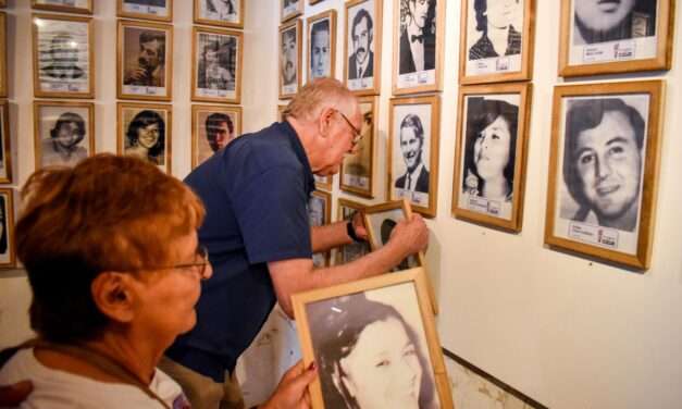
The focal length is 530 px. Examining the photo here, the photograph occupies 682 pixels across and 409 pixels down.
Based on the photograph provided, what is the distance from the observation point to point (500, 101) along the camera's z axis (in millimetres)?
1278

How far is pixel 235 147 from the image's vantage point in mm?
1302

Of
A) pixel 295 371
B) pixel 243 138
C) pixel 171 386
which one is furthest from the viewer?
pixel 243 138

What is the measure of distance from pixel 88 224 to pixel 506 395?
3.54ft

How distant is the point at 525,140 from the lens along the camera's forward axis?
1222mm

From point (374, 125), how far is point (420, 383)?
921 millimetres

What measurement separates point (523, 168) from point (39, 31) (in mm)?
2066

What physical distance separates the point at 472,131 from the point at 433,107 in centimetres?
16

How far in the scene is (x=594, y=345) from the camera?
1.11 meters

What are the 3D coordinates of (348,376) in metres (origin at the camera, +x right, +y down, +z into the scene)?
(0.02, 0.34, 1.05)

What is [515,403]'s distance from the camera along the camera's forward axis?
130 cm

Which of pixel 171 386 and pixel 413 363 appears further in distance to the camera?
pixel 413 363

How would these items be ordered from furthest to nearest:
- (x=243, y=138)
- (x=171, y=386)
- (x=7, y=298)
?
1. (x=7, y=298)
2. (x=243, y=138)
3. (x=171, y=386)

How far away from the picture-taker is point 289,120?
4.72 ft

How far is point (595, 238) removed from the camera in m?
1.08

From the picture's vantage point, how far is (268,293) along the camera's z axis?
136 cm

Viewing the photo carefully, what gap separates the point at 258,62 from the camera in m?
2.62

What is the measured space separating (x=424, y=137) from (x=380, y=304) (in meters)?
0.61

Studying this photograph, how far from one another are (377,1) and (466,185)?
2.32 ft

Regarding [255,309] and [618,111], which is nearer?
[618,111]

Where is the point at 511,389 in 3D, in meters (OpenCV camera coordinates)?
(0.42, 0.46, 1.31)

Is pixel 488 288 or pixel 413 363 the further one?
pixel 488 288

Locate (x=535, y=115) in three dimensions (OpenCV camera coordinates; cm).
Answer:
(44, -20, 120)
